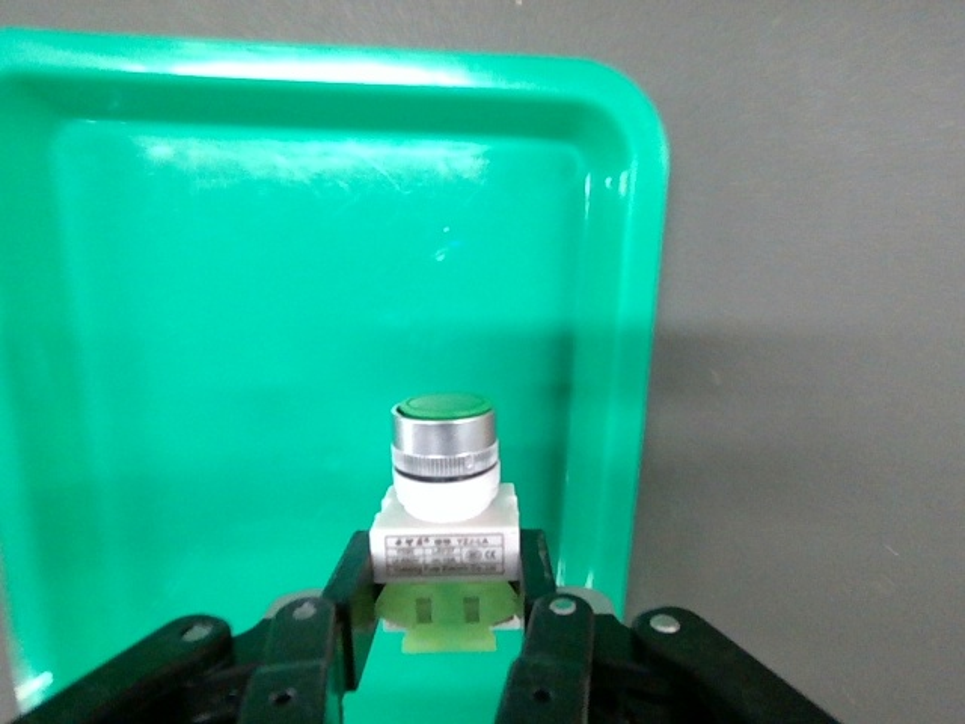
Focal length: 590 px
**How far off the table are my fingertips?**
4.1 in

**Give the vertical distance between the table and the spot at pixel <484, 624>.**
4.7 in

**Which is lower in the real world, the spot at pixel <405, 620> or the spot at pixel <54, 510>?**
The spot at pixel <54, 510>

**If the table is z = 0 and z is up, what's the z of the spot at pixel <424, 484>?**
4.5 in

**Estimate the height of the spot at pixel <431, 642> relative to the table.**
4.8 in

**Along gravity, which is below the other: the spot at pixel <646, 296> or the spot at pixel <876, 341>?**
The spot at pixel <876, 341>

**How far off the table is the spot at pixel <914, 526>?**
0.0 in

